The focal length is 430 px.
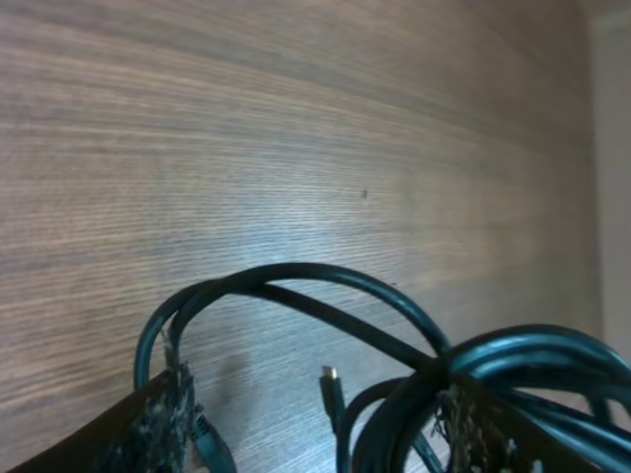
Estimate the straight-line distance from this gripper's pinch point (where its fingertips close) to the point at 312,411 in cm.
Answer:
19.2

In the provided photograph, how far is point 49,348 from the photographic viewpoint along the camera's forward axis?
0.175m

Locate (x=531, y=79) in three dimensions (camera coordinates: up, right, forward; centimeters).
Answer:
(20.0, 27.5, 53.2)

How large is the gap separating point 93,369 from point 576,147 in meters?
0.712

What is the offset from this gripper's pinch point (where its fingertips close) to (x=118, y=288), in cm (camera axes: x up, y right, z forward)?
(1.1, -9.0, 9.9)

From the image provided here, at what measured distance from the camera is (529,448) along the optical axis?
60mm

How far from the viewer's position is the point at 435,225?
0.372m

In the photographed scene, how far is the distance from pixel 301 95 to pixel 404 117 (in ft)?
0.358

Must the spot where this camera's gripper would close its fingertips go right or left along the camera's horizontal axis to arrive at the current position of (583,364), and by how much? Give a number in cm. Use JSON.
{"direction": "right", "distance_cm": 6.5}

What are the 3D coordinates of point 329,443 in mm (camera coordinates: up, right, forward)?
(-136, 9, 279)

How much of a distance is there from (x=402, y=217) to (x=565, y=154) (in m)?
0.420

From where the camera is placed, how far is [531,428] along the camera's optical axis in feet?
0.215

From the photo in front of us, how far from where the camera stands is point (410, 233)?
34.7cm

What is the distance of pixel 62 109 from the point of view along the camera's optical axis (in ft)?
0.593

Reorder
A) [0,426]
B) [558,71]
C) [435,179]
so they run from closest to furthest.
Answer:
[0,426], [435,179], [558,71]

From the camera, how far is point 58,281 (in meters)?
0.178

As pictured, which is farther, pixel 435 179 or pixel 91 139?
pixel 435 179

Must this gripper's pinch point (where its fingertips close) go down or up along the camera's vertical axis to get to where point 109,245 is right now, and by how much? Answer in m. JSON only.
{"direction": "up", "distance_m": 0.030}

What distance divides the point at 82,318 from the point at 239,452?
4.47 inches

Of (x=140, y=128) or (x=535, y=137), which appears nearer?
(x=140, y=128)

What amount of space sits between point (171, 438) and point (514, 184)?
489 millimetres

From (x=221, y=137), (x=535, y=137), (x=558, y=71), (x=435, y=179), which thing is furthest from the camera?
(x=558, y=71)

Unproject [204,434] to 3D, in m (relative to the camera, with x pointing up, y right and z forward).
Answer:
(-0.099, -0.056, 0.214)

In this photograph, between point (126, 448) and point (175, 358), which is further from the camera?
point (175, 358)

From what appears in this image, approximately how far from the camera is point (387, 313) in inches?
12.70

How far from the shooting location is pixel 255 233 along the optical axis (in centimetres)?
24.5

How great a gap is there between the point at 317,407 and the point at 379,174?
0.171 m
